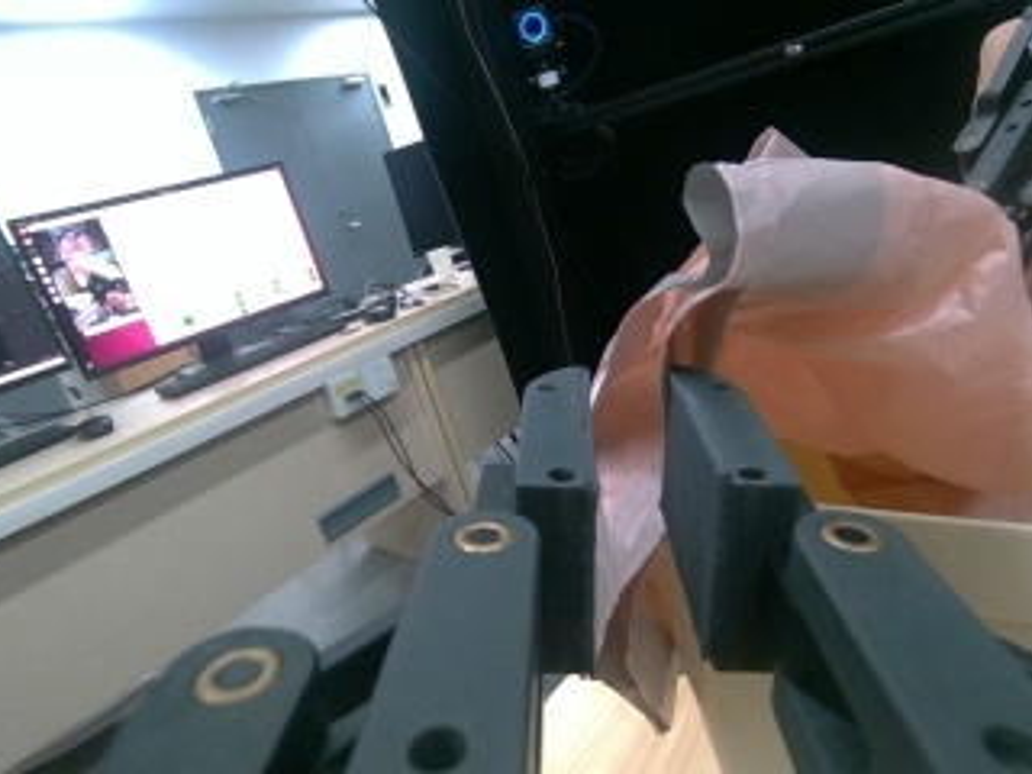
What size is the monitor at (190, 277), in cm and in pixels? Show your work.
True size ≈ 58.7 cm
Opposite edges: (54, 307), (312, 252)
Size in the image = sqrt((312 - 54)^2 + (307 - 252)^2) = 264 px
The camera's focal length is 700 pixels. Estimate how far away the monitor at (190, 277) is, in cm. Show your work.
Distance from the camera = focal length * true size / size in the image = 700 * 58.7 / 264 = 155.6 cm
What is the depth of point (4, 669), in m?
1.104
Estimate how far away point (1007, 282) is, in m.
0.142
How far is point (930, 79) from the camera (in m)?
1.075
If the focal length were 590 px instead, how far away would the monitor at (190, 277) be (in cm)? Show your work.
Distance from the camera = focal length * true size / size in the image = 590 * 58.7 / 264 = 131.2 cm
